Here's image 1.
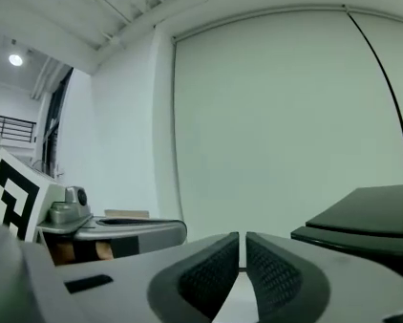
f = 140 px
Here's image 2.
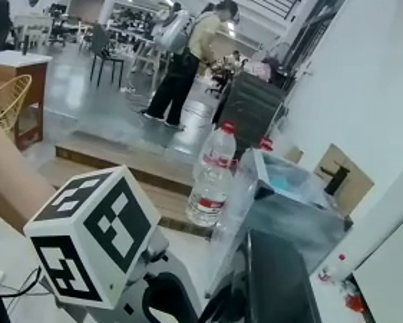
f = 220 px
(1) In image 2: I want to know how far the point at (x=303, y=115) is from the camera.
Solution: 2198 mm
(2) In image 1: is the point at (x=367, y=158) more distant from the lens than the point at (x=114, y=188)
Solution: no
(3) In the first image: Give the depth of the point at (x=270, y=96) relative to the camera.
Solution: 855 mm
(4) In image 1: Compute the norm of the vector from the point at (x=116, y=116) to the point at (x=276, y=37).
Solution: 1508 mm
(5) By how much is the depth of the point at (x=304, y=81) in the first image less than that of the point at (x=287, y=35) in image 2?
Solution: 4751 mm
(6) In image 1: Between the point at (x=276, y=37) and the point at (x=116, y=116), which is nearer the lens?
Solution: the point at (x=276, y=37)
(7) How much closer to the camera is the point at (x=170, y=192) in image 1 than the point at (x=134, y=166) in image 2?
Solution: 849 mm
